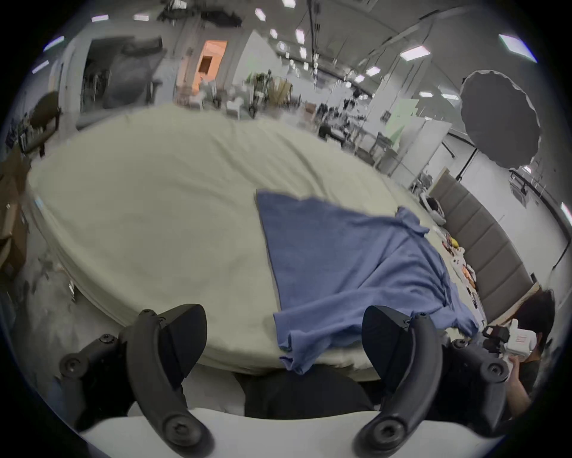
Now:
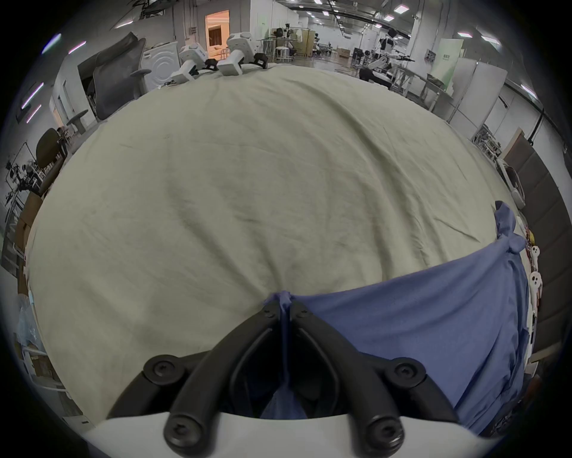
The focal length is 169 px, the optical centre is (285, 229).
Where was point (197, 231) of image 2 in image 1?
[257, 180]
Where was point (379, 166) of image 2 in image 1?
[319, 180]
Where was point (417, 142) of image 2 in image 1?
[343, 176]
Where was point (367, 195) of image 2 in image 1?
[313, 186]
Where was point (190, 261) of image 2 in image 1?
[257, 186]
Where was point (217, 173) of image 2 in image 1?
[258, 167]
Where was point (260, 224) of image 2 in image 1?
[279, 183]
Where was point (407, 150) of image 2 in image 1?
[335, 178]
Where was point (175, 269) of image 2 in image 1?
[251, 186]
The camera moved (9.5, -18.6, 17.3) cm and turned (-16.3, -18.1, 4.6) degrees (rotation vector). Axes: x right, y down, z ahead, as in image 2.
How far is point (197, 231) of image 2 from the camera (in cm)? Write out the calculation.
Same point in image 1: (257, 180)
Lens distortion: too large to triangulate
Depth ≈ 11.2 cm
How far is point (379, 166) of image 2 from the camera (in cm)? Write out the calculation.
Same point in image 1: (319, 180)
Lens distortion: too large to triangulate
Depth ≈ 16.3 cm
